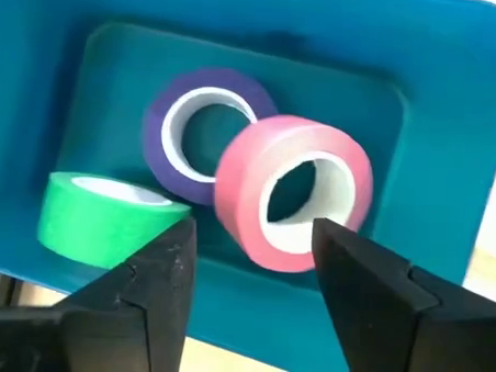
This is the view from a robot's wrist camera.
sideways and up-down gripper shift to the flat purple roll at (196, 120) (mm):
left by 23, then up by 20
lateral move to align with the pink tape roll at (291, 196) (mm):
right by 24
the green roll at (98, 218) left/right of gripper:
left
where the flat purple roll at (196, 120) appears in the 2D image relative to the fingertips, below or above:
above
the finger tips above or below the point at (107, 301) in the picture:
above
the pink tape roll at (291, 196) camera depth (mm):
176
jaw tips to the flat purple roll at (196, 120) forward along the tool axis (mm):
87
